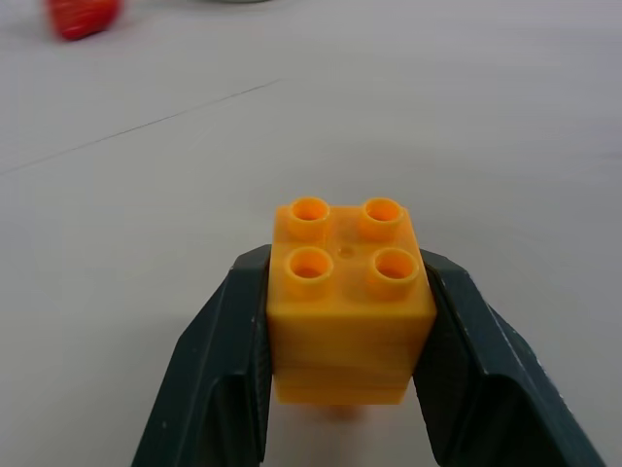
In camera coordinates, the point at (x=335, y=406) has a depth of 8.9 centimetres.
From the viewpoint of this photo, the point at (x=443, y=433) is 6.7 centimetres away.
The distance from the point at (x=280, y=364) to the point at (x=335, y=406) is 2.1 centimetres.
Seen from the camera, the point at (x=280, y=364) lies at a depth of 7.9 centimetres.
